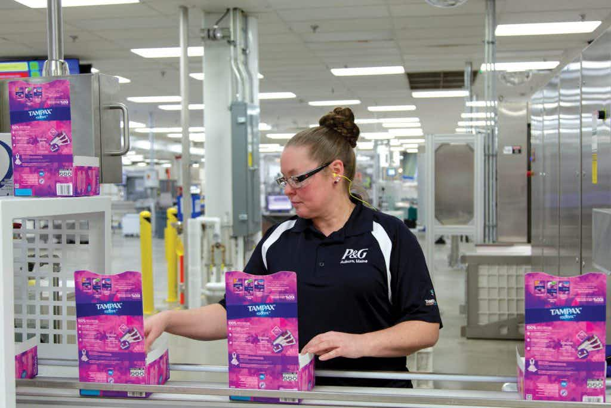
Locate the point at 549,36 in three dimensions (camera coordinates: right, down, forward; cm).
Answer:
(307, -210, 782)

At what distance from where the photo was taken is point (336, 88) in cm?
1181

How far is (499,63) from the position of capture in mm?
9383

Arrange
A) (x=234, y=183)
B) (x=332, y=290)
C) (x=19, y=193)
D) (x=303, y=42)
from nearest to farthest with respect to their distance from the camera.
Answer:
(x=19, y=193), (x=332, y=290), (x=234, y=183), (x=303, y=42)

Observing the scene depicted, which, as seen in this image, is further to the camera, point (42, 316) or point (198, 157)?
point (198, 157)

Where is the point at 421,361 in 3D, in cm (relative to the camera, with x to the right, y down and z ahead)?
(77, 104, 414)

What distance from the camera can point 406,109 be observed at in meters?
14.9

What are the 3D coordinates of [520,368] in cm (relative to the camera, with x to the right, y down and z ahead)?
(46, 35, 133)

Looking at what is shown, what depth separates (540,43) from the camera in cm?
817

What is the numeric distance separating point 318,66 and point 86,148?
8327mm

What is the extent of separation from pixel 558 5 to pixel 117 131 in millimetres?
5969

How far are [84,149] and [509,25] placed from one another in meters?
6.70

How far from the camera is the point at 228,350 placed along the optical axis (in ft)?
4.58

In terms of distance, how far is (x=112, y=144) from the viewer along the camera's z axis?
1.74 meters

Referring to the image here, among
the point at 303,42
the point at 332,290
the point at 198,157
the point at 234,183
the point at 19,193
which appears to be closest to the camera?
the point at 19,193

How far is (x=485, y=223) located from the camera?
6.98 m

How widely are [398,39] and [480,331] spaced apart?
3.88 metres

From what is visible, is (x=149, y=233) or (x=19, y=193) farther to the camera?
(x=149, y=233)

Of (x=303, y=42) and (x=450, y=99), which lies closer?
(x=303, y=42)

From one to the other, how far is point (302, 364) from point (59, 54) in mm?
1097

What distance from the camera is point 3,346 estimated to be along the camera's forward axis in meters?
1.26

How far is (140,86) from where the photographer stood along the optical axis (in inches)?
444

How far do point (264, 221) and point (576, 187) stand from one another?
12.0 m
